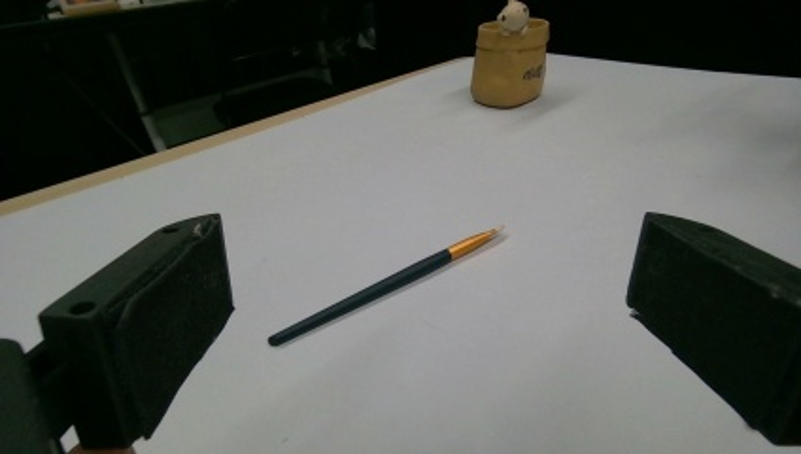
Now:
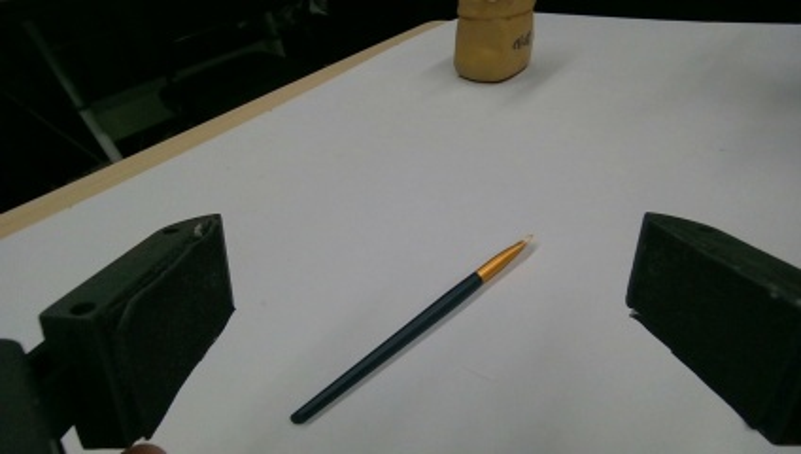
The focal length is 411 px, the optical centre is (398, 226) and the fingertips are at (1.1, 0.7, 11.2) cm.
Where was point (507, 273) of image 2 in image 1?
[477, 254]
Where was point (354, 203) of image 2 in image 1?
[357, 193]
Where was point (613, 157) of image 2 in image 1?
[602, 173]
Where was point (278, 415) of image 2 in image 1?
[259, 338]
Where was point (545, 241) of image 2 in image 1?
[516, 232]
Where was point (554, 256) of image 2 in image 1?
[524, 244]
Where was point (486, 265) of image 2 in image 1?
[457, 245]
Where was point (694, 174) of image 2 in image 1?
[677, 191]
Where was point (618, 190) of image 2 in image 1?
[601, 198]
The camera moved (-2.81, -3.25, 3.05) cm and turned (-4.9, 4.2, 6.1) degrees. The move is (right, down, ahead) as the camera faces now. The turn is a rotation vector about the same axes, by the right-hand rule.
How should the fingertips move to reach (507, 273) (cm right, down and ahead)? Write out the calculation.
Match in image 1: (477, 254)
Lens distortion: small
Corrected for the turn = (477, 254) rotated by (4.9, -4.2, -6.1) degrees = (447, 212)
Parallax in y = 212 - 273 = -61 px
Pixels from centre = 212 - 226 = -14 px
Depth = (focal length × move down - pixels from centre × move ahead) / parallax = (411 × (-3.25) - (-14) × 3.05) / (-61) = (-1335.75 - (-42.7)) / (-61) = -1293.05 / (-61) = 21.2 cm
Right of the camera = (x - centre x) × depth / focal length = (507 - 398) × 21.2 / 411 = 5.6 cm
Down from the camera = (y - centre y) × depth / focal length = (273 - 226) × 21.2 / 411 = 2.4 cm
Offset = (right, down, depth) - fingertips = (5.6, 2.4, 21.2) - (1.1, 0.7, 11.2) = (4.5, 1.7, 10.0) cm
Would closing now pinch that exact spot? no
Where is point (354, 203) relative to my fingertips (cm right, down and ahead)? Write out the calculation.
Match in image 1: (357, 193)
Lens distortion: small
Corrected for the turn = (357, 193) rotated by (4.9, -4.2, -6.1) degrees = (320, 163)
Parallax in y = 163 - 203 = -40 px
Pixels from centre = 163 - 226 = -63 px
Depth = (focal length × move down - pixels from centre × move ahead) / parallax = (411 × (-3.25) - (-63) × 3.05) / (-40) = (-1335.75 - (-192.15)) / (-40) = -1143.6 / (-40) = 28.6 cm
Right of the camera = (x - centre x) × depth / focal length = (354 - 398) × 28.6 / 411 = -3.1 cm
Down from the camera = (y - centre y) × depth / focal length = (203 - 226) × 28.6 / 411 = -1.6 cm
Offset = (right, down, depth) - fingertips = (-3.1, -1.6, 28.6) - (1.1, 0.7, 11.2) = (-4.2, -2.3, 17.4) cm
Would closing now pinch that exact spot? no
